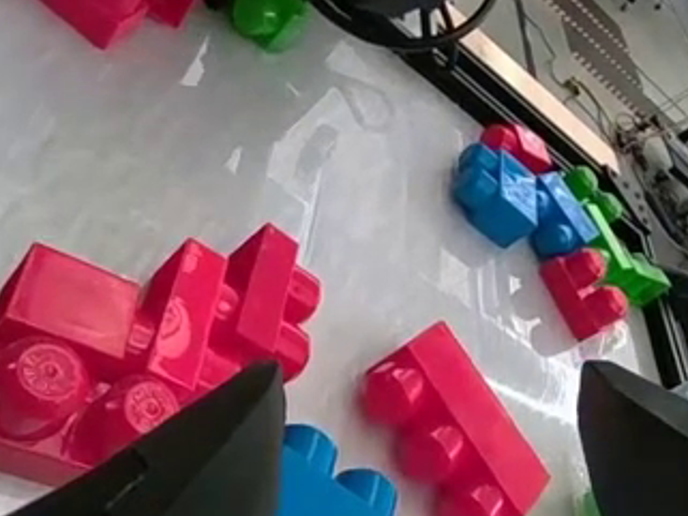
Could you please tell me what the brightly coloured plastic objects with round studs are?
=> Toy building blocks
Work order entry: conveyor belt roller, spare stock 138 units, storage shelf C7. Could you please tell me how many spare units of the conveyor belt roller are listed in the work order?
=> The work order lists 138 units of the conveyor belt roller.
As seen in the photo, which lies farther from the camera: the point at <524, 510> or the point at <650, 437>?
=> The point at <524, 510> lies farther out.
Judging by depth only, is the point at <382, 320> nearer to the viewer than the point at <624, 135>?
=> yes
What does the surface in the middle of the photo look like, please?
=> A shiny, pale grey surface
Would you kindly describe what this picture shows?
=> Red, blue and green toy building blocks are scattered in front of a black gripper, with cables and equipment in the background.
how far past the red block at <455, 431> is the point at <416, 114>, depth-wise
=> I'd say 216mm.
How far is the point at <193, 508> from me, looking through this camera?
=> Approximately 64mm.
